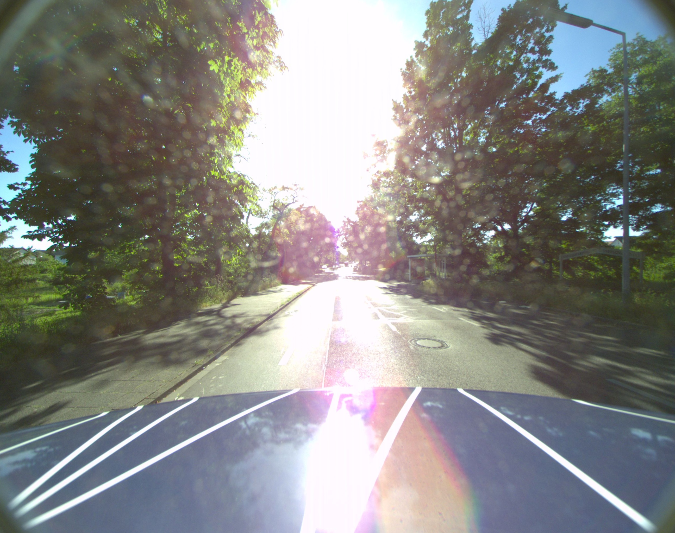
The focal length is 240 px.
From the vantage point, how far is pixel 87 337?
4.97m

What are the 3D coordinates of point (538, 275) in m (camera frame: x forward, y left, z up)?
(20.59, -17.32, -0.60)

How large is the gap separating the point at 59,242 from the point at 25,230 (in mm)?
1303

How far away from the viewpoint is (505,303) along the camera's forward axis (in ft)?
32.0

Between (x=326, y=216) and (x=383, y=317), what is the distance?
39.8 metres

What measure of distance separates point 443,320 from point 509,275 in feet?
61.5

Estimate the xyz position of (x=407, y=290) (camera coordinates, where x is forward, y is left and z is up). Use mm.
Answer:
(16657, -4797, -1504)

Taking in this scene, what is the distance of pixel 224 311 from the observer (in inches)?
344

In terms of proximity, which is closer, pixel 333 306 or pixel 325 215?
pixel 333 306

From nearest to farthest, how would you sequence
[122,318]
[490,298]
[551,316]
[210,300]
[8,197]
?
[8,197] < [122,318] < [551,316] < [210,300] < [490,298]

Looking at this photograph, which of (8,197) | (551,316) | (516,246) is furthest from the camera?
(516,246)

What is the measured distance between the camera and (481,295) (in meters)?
11.4

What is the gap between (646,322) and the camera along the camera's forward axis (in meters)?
5.50

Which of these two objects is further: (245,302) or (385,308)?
(245,302)

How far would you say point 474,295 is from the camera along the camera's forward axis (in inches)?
453

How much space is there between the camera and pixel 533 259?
793 inches

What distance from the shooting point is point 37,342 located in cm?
450

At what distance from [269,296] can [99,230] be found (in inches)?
303

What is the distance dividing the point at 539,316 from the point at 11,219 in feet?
44.5

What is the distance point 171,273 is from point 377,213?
21706mm

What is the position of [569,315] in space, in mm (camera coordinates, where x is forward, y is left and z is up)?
(7257, -7049, -1402)

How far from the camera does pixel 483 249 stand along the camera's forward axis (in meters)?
31.8

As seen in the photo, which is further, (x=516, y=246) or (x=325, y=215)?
(x=325, y=215)
